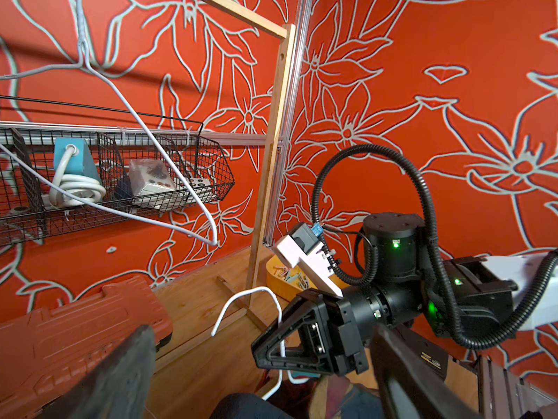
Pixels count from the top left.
So how far away from us is the surface at (42, 85) in this picture, in inches? No need to be exact.
=> 14
So how far away from us is the surface at (138, 290) in this picture, in inches? No need to be exact.
=> 21
So how far away from us is the surface at (495, 194) in this picture, in inches? No need to be exact.
=> 23
